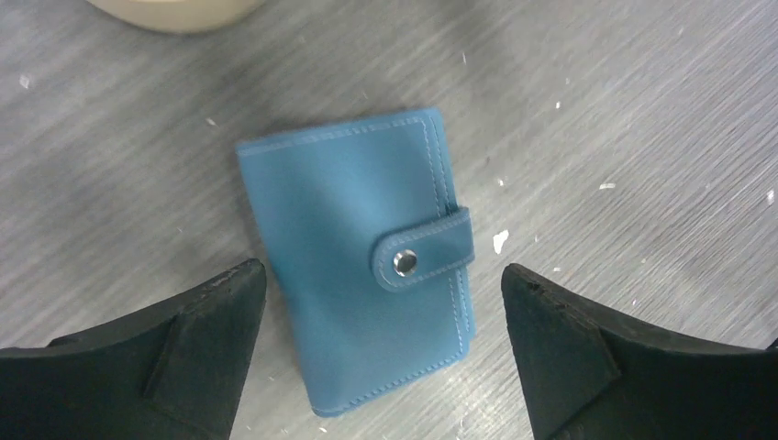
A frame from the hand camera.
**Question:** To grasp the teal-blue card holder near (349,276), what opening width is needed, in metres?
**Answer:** 0.076 m

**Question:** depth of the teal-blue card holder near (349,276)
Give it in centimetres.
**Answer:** 14.0 cm

